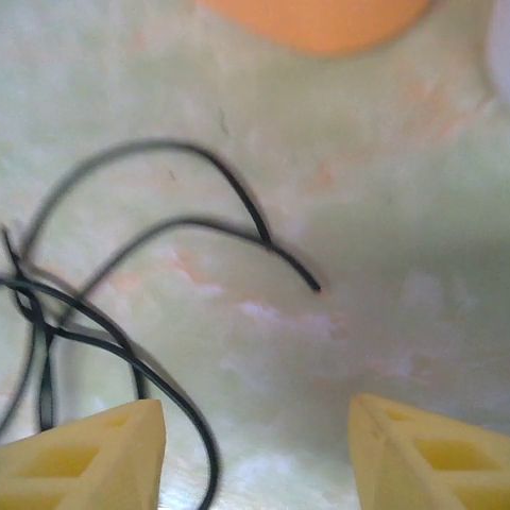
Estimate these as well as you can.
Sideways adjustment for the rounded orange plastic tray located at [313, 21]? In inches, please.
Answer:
Estimate: 0.8 in right.
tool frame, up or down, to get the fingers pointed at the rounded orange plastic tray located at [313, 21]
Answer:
The gripper should go up.
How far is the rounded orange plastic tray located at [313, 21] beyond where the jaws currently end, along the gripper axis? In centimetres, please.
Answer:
9.8 cm.
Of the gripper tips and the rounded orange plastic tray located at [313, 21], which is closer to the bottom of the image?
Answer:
The gripper tips are closer to the bottom edge than the rounded orange plastic tray located at [313, 21].
